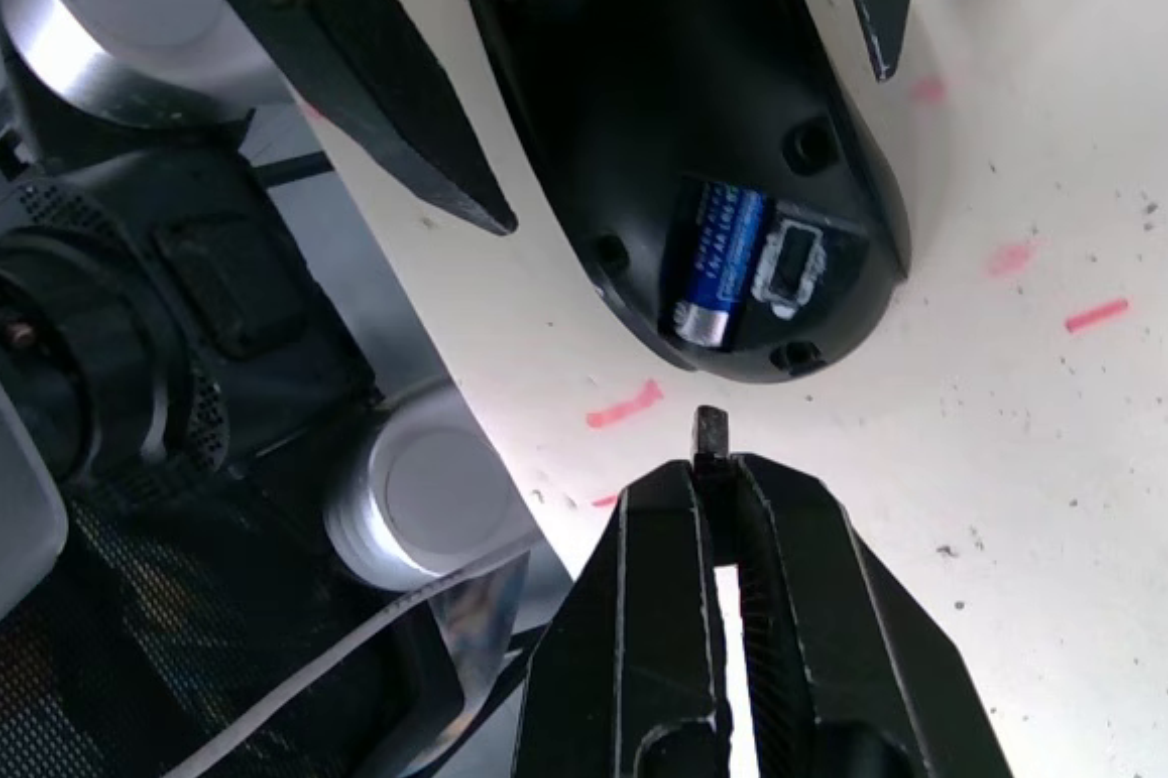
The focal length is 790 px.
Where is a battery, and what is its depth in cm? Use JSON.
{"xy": [713, 265], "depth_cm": 14.4}
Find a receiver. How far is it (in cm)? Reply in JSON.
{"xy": [709, 432], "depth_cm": 10.0}
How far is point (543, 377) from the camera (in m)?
0.187
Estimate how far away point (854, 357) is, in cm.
16.2
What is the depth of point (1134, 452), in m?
0.153
